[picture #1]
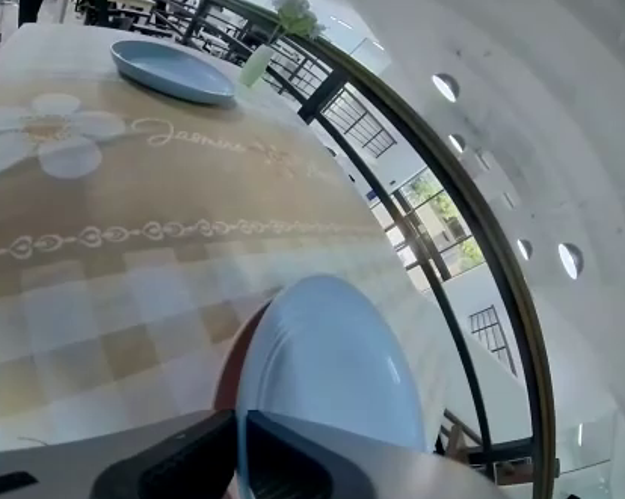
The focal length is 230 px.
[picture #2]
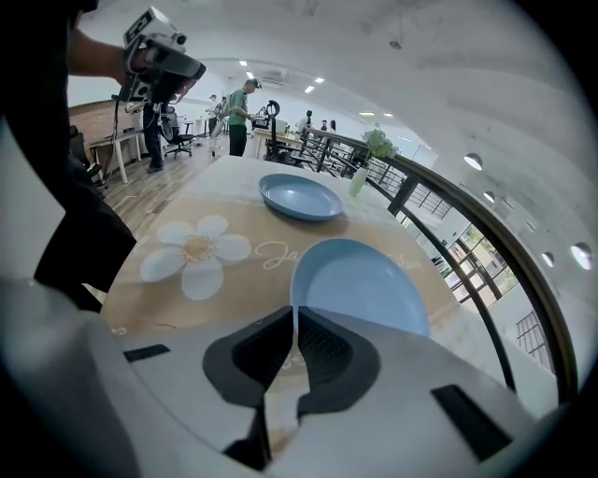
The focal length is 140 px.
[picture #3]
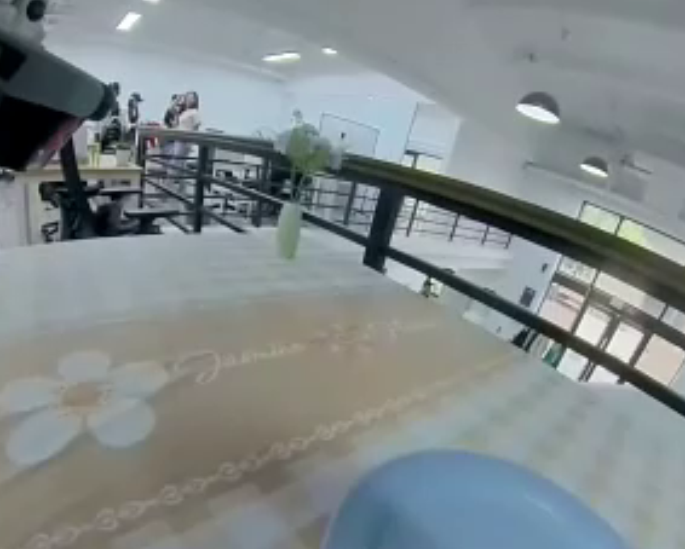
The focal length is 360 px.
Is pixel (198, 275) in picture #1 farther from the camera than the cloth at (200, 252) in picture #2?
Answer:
No.
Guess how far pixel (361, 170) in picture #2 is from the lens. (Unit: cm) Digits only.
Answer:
53.4
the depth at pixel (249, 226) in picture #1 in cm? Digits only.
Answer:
25.3
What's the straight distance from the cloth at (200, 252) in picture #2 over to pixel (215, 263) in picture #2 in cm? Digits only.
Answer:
3.5
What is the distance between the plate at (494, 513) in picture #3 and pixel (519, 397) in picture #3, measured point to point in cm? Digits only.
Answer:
28.1
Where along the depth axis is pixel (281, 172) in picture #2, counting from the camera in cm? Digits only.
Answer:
57.5
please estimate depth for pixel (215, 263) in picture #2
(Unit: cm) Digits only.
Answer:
19.4
